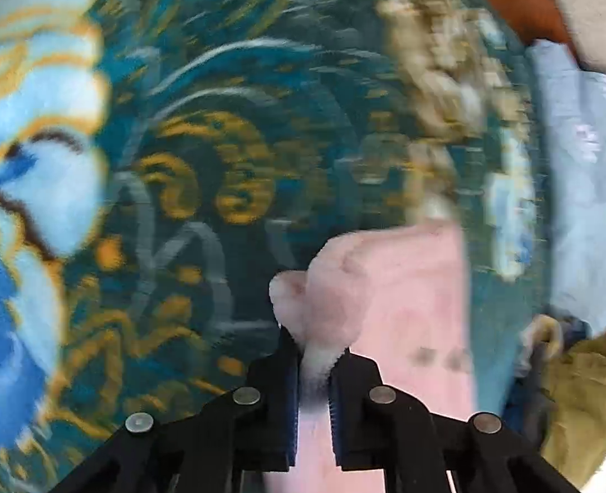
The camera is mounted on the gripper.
How far does the surface at 566,264 sit from the surface at 552,134?
(A) 25.0 cm
(B) 14.9 cm
(C) 41.8 cm
(D) 8.9 cm
Answer:
A
Estimate the distance that separates the surface at 135,214 and the surface at 128,423.
(A) 11.1 cm
(B) 25.1 cm
(C) 16.7 cm
(D) 7.4 cm
Answer:
D
What's nearer the camera in this picture, the surface at 566,264 or the surface at 128,423?
(A) the surface at 128,423
(B) the surface at 566,264
Answer:
A
Along the viewing direction, how far away is the surface at 77,380?
(A) 5.4 cm
(B) 9.6 cm
Answer:
B
which of the surface at 34,393 and the surface at 552,134 does the camera see from farther away
(A) the surface at 34,393
(B) the surface at 552,134
Answer:
B
